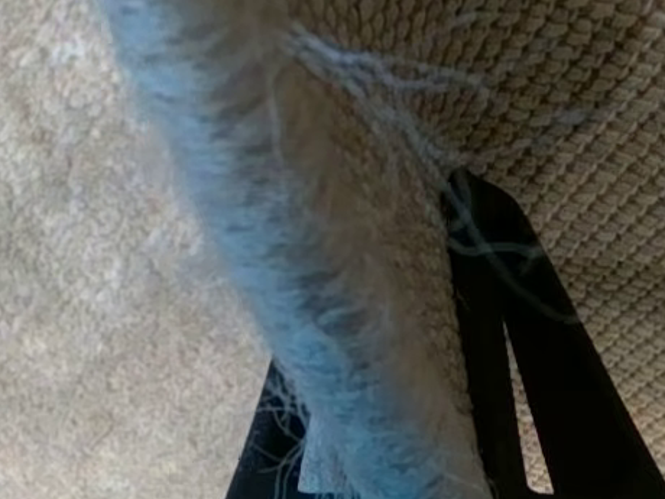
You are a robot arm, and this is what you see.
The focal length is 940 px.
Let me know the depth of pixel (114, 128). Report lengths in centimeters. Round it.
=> 20 cm
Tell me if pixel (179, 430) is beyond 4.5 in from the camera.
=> Yes
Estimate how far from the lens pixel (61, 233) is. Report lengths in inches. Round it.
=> 9 in
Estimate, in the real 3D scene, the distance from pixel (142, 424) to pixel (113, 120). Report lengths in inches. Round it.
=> 4 in
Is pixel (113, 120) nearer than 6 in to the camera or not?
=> No
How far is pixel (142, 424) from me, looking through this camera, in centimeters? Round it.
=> 27 cm
